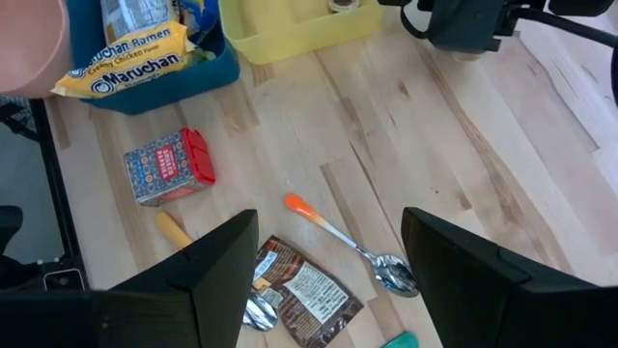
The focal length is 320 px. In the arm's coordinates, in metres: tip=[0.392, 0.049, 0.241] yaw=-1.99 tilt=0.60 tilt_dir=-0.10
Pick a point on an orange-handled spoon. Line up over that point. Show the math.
Orange-handled spoon: pixel (348, 245)
Going straight down, the gripper lands at: (363, 233)
Error right in the image ≈ -0.017 m
Error up in the image ≈ -0.013 m
Image right, in the arm's axes = (cos(yaw), sin(yaw)) = (cos(-1.99), sin(-1.99)) = (-0.407, -0.913)
Image up, in the arm's axes = (-sin(yaw), cos(yaw)) = (0.913, -0.407)
Move = error right * image right + error up * image up = -0.017 * (-0.407, -0.913) + (-0.013) * (0.913, -0.407) = (-0.005, 0.021) m
Target = tip + move = (0.392, 0.049) + (-0.005, 0.021) = (0.387, 0.070) m
Length of the move = sqrt((-0.005)^2 + 0.021^2) = 0.022 m
Lined up to begin with (within 0.02 m)? 0.022 >= 0.02, so no
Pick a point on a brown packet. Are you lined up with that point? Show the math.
Brown packet: pixel (307, 291)
Going straight down, the gripper lands at: (363, 233)
Error right in the image ≈ -0.060 m
Error up in the image ≈ -0.062 m
Image right, in the arm's axes = (cos(yaw), sin(yaw)) = (cos(-1.99), sin(-1.99)) = (-0.407, -0.913)
Image up, in the arm's axes = (-sin(yaw), cos(yaw)) = (0.913, -0.407)
Move = error right * image right + error up * image up = -0.060 * (-0.407, -0.913) + (-0.062) * (0.913, -0.407) = (-0.032, 0.080) m
Target = tip + move = (0.392, 0.049) + (-0.032, 0.080) = (0.360, 0.129) m
Length of the move = sqrt((-0.032)^2 + 0.080^2) = 0.086 m
Lined up (within 0.02 m)? 0.086 >= 0.02, so no
